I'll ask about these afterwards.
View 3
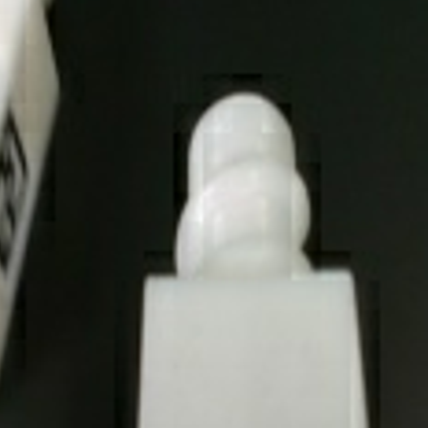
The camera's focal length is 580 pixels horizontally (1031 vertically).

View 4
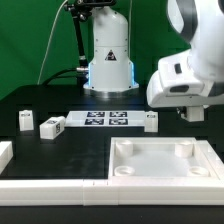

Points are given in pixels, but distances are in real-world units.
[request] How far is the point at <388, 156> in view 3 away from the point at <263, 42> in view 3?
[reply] ~0.043m.
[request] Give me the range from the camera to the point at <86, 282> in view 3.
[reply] ~0.160m.
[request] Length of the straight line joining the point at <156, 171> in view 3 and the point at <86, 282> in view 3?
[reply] ~0.028m.
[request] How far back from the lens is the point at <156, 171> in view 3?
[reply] ~0.171m.
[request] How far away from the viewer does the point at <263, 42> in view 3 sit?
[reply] ~0.185m.
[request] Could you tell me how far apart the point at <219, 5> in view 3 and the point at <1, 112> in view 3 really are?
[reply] ~0.075m.
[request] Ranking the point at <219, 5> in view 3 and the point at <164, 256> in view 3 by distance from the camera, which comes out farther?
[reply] The point at <219, 5> in view 3.
